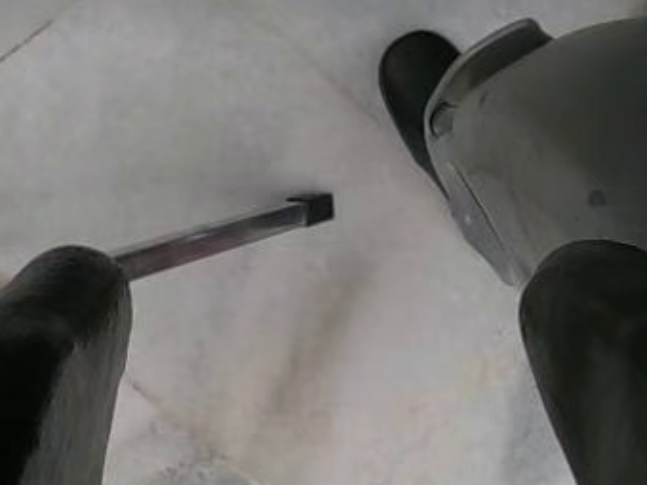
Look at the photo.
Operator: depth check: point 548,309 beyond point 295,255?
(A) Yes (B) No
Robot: (B) No
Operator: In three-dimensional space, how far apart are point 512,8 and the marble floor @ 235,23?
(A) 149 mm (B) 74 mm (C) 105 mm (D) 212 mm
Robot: (D) 212 mm
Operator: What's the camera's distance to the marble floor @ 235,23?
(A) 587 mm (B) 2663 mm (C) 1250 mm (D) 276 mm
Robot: (A) 587 mm
